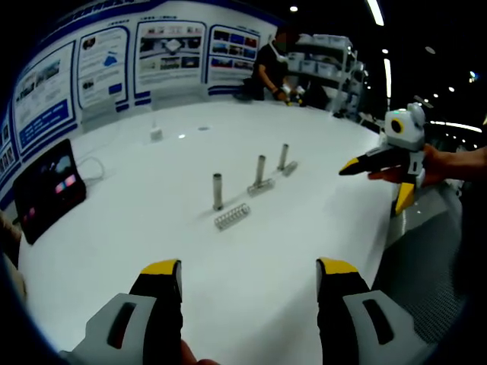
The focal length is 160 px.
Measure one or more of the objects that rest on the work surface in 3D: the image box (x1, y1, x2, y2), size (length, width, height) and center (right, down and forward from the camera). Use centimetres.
1. metal cylinder: [213, 173, 223, 211]; [1.2, 0.5, 5.8]; [-3.6, 1.7, 22.0] cm

